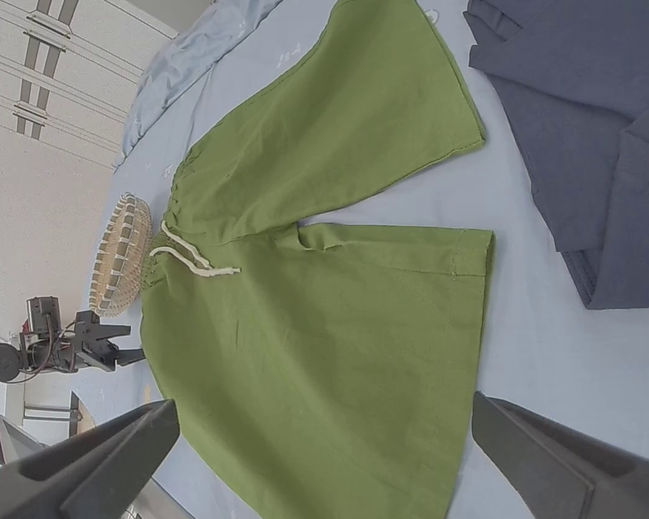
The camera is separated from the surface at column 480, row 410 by 9 cm.
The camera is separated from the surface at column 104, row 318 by 72 cm.
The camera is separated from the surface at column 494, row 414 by 8 cm.
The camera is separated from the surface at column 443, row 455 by 18 cm.
